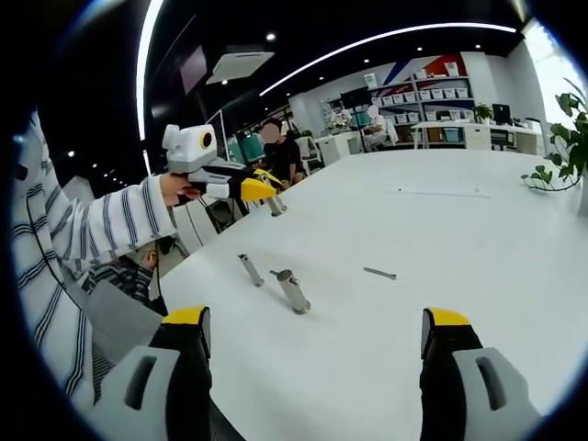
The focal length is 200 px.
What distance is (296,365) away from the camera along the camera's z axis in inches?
6.78

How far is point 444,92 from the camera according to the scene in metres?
2.992

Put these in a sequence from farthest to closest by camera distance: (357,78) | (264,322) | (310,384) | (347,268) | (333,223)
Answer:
(357,78)
(333,223)
(347,268)
(264,322)
(310,384)

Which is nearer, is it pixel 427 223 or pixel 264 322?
pixel 264 322

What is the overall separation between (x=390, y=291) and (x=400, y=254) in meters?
0.076

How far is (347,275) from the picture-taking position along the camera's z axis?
279mm

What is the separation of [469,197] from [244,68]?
360.9 centimetres

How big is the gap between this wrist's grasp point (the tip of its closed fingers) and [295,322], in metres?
0.122

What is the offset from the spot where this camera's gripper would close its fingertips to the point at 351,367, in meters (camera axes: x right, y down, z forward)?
(0.041, 0.081, 0.028)

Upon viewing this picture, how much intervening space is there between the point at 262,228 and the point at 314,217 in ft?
0.497

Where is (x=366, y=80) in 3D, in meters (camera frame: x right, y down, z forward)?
(1.703, -4.141, 4.283)

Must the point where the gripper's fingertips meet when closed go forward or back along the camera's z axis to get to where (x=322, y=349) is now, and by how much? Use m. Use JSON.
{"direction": "forward", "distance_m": 0.058}

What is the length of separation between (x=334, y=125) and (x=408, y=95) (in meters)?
2.270

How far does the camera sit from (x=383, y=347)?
161 mm

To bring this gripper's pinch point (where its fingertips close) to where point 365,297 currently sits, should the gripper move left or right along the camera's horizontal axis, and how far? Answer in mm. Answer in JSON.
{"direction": "right", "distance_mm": 71}

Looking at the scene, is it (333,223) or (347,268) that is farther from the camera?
(333,223)

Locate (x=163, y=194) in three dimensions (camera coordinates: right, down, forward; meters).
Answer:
(-0.226, -0.048, 0.244)

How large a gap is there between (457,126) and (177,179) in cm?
308.4

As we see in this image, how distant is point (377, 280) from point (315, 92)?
631.9 centimetres

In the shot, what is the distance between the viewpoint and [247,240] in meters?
0.494

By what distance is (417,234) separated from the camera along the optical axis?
0.302 m

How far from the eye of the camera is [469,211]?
11.63 inches

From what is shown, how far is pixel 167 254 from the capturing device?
274.3 cm

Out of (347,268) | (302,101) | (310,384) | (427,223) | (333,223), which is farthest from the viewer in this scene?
(302,101)

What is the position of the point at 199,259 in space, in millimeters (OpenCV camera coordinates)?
(-298, 97, 481)

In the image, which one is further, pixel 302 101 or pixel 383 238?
pixel 302 101

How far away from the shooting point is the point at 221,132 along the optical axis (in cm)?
63.7
